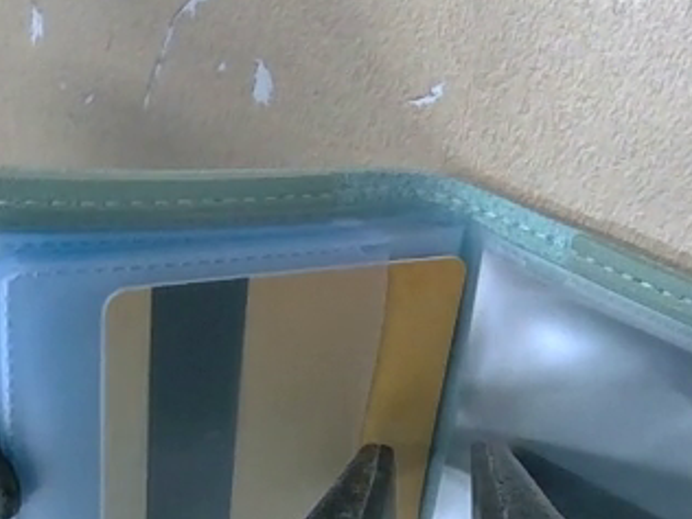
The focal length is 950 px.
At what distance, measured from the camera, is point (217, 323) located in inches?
4.89

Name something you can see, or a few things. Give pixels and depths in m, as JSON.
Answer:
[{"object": "credit card", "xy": [244, 417], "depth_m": 0.133}, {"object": "blue pockets", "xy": [33, 417], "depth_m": 0.117}]

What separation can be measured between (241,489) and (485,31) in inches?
2.94

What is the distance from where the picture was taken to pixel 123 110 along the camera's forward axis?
0.658ft

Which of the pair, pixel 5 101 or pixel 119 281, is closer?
pixel 119 281

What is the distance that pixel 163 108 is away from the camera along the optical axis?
0.631 feet

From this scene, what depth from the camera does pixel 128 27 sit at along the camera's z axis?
0.640 ft

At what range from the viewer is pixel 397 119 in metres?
0.153

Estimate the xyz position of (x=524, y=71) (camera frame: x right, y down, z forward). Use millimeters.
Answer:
(25, -26, 136)

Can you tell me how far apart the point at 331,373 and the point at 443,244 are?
1.01 inches

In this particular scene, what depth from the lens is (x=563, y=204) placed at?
0.134 metres

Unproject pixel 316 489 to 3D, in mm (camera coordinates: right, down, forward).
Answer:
(-4, 36, 146)

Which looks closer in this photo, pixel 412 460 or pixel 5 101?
pixel 412 460

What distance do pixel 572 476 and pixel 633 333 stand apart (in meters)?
0.025

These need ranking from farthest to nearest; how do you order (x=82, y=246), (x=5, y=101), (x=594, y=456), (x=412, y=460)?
(x=5, y=101) > (x=412, y=460) > (x=594, y=456) > (x=82, y=246)

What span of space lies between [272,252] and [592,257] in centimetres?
4.4

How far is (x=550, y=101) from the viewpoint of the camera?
0.437ft

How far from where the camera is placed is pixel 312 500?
0.146m
